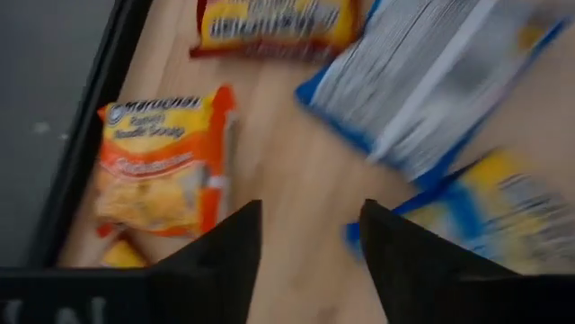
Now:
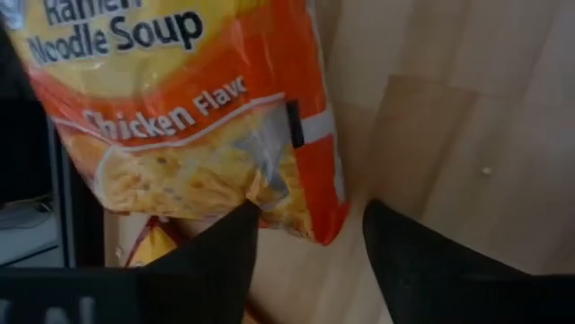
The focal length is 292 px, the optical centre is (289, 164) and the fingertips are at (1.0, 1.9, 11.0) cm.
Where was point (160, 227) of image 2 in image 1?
[126, 239]
